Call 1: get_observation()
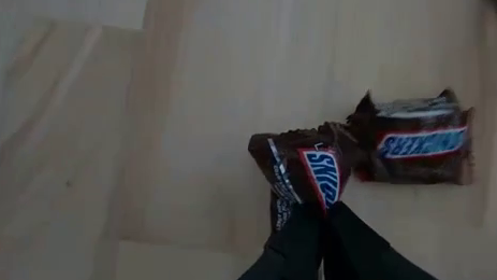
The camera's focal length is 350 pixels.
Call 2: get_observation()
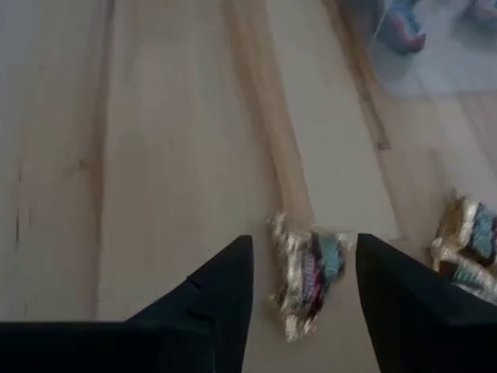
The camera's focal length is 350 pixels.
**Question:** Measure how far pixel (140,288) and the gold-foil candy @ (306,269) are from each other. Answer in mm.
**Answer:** 64 mm

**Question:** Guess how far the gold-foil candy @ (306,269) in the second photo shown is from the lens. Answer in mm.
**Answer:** 131 mm

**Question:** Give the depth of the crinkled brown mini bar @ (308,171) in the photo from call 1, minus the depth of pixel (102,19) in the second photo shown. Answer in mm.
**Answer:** -100 mm

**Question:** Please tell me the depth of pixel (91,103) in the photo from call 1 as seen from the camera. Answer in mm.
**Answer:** 135 mm

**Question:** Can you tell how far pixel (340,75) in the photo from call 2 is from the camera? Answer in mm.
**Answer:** 206 mm

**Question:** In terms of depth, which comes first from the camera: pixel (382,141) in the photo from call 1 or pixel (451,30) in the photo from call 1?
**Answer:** pixel (382,141) in the photo from call 1

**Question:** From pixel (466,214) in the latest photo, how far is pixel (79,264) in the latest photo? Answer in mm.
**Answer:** 170 mm

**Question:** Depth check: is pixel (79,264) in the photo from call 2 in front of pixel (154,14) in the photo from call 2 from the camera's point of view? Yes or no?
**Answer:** yes

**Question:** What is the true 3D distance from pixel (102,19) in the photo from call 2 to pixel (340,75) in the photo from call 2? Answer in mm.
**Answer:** 141 mm

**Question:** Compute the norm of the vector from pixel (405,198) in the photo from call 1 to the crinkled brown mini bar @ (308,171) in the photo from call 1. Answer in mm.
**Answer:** 50 mm

